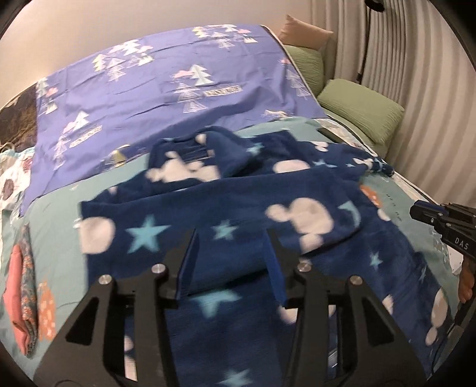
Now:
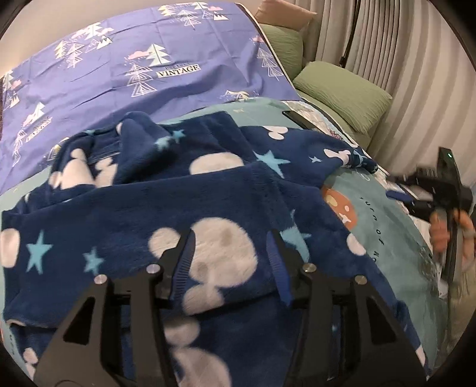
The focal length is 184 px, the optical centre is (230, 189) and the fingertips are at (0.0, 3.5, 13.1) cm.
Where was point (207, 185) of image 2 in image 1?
[293, 179]
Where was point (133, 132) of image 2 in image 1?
[222, 141]
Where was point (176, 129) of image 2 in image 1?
[255, 142]
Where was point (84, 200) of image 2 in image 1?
[202, 188]
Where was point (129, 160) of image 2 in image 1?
[232, 162]
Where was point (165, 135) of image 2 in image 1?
[253, 146]
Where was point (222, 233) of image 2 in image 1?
[309, 207]
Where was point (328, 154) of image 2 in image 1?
[357, 161]
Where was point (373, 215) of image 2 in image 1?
[392, 203]
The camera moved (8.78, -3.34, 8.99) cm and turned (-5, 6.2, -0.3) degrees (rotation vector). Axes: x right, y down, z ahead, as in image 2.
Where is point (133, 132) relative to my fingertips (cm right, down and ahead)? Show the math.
In image 1: (222, 141)
Lens distortion: too large to triangulate
Depth by eye ≈ 22.1 cm
Right of the camera ≈ -13.5 cm
Down from the camera ≈ -7.9 cm
Offset = (right, down, depth) - fingertips = (-13.5, -7.9, 22.1) - (0.0, 3.5, 13.1) = (-13.5, -11.4, 9.0) cm
Between the fingers? no
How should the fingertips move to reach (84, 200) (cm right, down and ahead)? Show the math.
In image 1: (202, 188)
Lens distortion: too large to triangulate
Depth by eye ≈ 14.6 cm
Right of the camera ≈ -15.2 cm
Down from the camera ≈ 1.2 cm
Offset = (right, down, depth) - fingertips = (-15.2, 1.2, 14.6) - (0.0, 3.5, 13.1) = (-15.2, -2.3, 1.5) cm
Between the fingers? no
